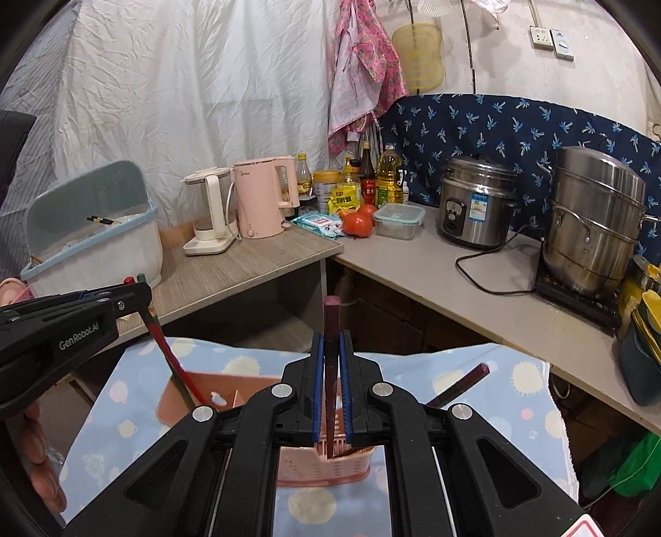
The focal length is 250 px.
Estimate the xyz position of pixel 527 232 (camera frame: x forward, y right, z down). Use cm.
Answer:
(78.4, 76.9, -17.9)

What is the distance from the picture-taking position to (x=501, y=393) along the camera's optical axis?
0.28 m

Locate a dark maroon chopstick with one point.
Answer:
(332, 314)

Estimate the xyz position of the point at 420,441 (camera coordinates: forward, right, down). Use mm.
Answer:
(51, 22, 40)

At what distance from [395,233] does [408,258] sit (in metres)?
0.13

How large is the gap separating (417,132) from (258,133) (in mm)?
669

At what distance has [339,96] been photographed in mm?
881

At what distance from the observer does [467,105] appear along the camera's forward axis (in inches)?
28.17

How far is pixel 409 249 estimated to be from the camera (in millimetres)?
701

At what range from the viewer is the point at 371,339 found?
90.1 centimetres

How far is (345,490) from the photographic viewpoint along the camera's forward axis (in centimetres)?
21.5

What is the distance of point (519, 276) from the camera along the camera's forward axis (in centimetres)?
55.5

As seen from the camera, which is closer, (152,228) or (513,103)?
(152,228)

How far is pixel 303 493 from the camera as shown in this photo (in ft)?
0.70

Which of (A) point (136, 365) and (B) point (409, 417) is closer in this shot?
(B) point (409, 417)

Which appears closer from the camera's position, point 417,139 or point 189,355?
point 189,355

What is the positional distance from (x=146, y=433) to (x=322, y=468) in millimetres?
284

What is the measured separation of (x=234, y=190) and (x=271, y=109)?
14.85 inches
